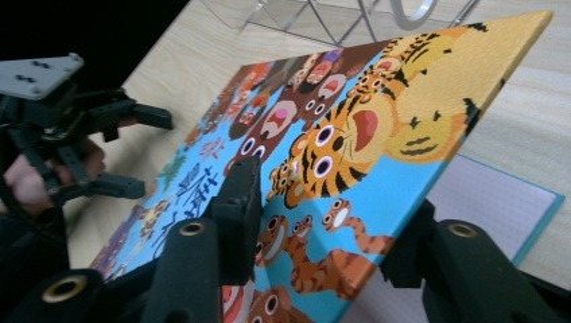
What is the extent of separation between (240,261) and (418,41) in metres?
0.09

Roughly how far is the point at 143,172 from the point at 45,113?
109 mm

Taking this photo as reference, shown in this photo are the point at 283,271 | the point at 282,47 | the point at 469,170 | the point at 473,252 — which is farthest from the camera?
the point at 282,47

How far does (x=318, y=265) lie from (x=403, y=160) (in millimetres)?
35

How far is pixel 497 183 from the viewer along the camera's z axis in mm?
144

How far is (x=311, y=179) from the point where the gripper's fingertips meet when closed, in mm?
12

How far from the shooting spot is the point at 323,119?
0.427 feet

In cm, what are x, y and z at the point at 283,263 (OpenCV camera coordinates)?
(0.0, 3.0, 8.7)

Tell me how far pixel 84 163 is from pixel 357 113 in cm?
29.9

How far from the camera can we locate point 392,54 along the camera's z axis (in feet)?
0.34

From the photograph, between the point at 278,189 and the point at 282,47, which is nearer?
the point at 278,189

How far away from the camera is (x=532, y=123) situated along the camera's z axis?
148 millimetres

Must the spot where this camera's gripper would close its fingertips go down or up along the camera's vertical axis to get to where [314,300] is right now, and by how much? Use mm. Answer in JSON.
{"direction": "down", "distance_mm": 27}

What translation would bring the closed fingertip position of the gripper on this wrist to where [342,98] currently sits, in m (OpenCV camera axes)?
(0.015, -0.033, 0.011)

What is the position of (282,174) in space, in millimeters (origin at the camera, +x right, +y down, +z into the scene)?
(-1, 6, 130)

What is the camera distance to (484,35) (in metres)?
0.08

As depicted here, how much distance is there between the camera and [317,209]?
0.09 m

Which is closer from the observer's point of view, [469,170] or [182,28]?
[469,170]

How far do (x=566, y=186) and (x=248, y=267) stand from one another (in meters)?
0.14

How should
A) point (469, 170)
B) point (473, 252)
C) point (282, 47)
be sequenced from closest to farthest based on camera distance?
point (473, 252), point (469, 170), point (282, 47)

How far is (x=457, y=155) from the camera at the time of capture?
161mm

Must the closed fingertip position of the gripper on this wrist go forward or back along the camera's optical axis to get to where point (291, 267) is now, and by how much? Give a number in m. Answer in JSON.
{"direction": "back", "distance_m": 0.029}

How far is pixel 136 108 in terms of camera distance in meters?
0.33

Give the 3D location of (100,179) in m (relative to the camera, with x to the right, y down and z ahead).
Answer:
(-0.166, 0.017, 0.261)

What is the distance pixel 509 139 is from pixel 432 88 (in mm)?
104

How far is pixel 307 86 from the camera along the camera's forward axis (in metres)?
0.17

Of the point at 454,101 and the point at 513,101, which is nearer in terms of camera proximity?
the point at 454,101
